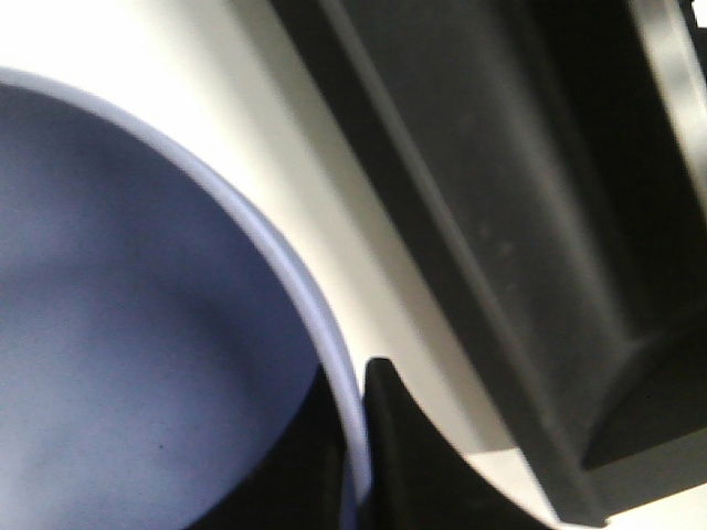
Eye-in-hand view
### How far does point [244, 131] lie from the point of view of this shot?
Somewhere near 32.8 cm.

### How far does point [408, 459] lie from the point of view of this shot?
Somewhere near 7.6 cm.

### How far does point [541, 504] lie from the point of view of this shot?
Somewhere near 41.0 cm.

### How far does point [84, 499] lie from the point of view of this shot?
Somewhere near 14.9 cm.

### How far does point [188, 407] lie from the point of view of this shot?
Somewhere near 14.6 cm.

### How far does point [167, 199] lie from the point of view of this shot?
Somewhere near 12.9 cm.

